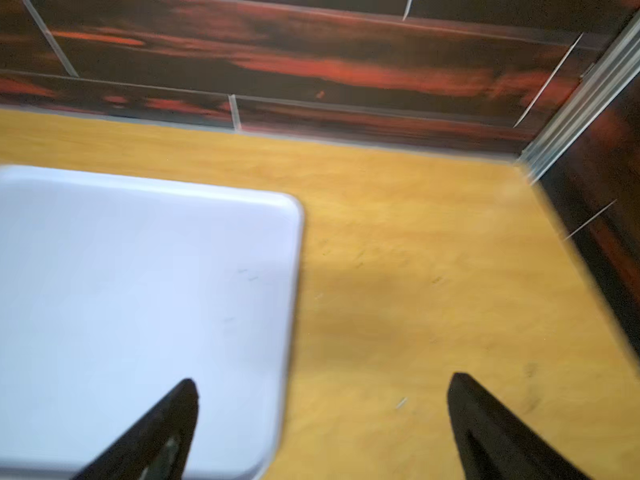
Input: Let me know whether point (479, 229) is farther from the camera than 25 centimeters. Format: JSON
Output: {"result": true}
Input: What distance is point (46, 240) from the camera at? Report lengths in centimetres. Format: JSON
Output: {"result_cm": 28.7}
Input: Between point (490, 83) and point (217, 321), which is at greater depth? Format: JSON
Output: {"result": "point (490, 83)"}
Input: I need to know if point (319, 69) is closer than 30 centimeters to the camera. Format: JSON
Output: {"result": false}
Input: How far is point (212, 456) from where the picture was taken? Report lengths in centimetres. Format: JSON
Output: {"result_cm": 20.2}
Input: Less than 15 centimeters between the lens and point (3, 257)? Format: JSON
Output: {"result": false}
